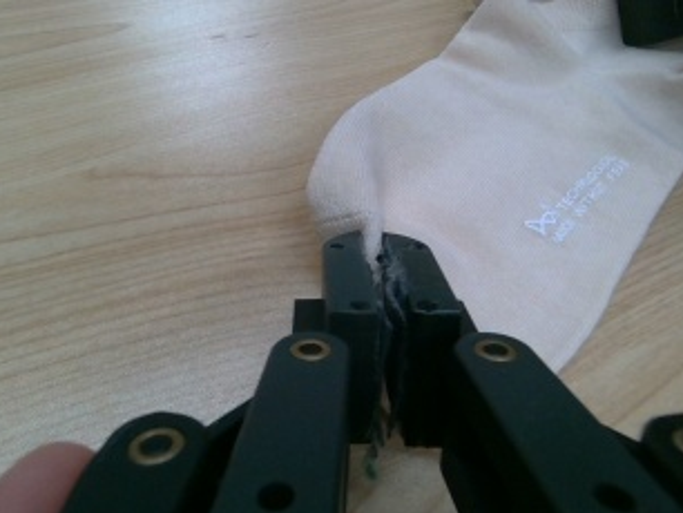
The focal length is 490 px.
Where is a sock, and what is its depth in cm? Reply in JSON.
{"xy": [512, 157], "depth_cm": 13.5}
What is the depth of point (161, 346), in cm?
10.4
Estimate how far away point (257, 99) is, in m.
0.144
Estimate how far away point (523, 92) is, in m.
0.155
